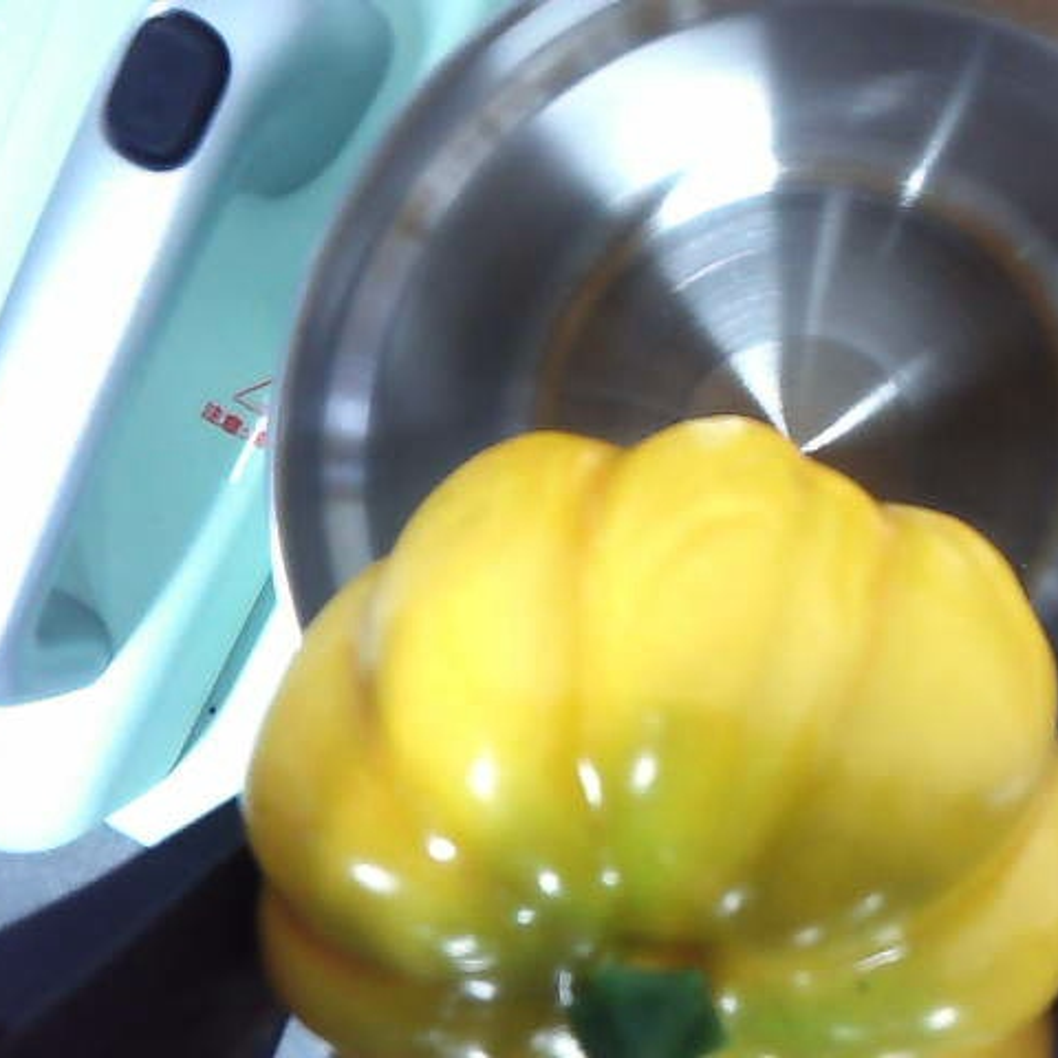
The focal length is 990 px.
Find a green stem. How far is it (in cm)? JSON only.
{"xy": [642, 1012], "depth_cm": 6.6}
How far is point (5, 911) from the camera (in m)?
0.32
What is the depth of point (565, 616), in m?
0.07
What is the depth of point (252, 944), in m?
0.09
